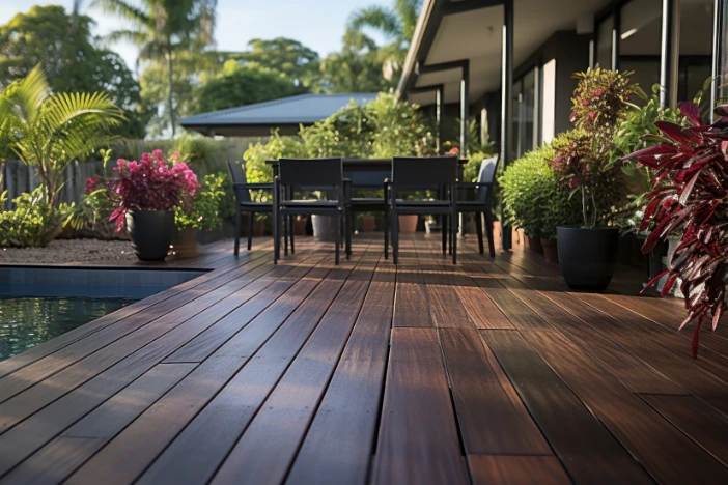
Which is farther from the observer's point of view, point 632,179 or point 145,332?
point 632,179

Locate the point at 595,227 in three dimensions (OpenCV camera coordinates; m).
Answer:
(1.35, -0.09, 3.89)

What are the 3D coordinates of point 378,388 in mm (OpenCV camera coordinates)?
(40, 421, 1931)

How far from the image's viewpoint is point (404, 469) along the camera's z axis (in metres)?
1.37

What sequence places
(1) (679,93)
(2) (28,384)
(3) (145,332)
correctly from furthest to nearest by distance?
(1) (679,93) → (3) (145,332) → (2) (28,384)

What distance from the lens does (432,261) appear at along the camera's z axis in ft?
18.4

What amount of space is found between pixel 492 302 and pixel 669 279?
4.85 feet

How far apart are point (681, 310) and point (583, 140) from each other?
4.41 ft

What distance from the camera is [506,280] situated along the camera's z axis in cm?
441

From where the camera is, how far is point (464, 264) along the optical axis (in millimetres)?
5371

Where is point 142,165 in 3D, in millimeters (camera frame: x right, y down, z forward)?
(-1867, -652, 5637)

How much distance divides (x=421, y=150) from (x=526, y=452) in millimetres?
8959

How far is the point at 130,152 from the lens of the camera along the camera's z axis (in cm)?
1153

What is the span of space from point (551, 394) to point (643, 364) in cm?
53

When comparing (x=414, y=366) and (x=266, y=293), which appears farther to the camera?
(x=266, y=293)

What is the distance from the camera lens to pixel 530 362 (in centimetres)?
225

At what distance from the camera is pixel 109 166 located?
39.8 ft

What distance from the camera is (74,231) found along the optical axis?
8.15 meters

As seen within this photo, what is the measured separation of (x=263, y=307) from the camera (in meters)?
3.30

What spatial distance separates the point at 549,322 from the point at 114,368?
181cm

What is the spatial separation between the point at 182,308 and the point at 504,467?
2.26 m

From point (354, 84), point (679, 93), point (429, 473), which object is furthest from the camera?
point (354, 84)

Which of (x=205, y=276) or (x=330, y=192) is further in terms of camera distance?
(x=330, y=192)
